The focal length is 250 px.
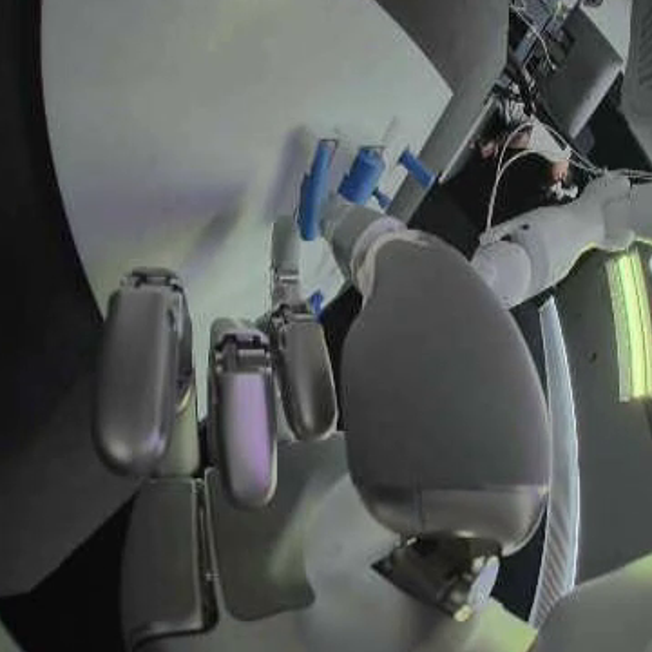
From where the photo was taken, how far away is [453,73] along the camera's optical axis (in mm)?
208

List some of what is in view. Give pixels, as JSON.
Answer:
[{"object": "blue bars", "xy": [319, 187]}]

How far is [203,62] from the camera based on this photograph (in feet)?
0.183

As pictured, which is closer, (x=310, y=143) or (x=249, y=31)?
(x=249, y=31)

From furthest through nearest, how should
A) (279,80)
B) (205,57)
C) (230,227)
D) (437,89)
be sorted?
(437,89) > (230,227) > (279,80) > (205,57)

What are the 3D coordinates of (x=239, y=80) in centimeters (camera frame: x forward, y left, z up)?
(7.0, 3.4, 7.4)

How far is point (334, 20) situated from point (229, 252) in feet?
0.385

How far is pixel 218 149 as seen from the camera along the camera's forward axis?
0.086 meters

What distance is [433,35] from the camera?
0.420ft

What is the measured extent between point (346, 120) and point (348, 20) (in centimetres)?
5.7

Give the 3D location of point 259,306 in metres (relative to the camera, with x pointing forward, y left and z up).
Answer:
(0.227, 0.063, 0.014)

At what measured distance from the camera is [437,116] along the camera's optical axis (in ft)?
0.839

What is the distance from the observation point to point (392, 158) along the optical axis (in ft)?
0.744

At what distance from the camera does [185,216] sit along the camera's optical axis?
96mm

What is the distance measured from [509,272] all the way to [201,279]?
0.396 metres

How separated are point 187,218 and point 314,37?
0.088 metres

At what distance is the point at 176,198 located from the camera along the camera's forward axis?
0.281 feet

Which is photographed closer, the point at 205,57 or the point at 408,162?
the point at 205,57
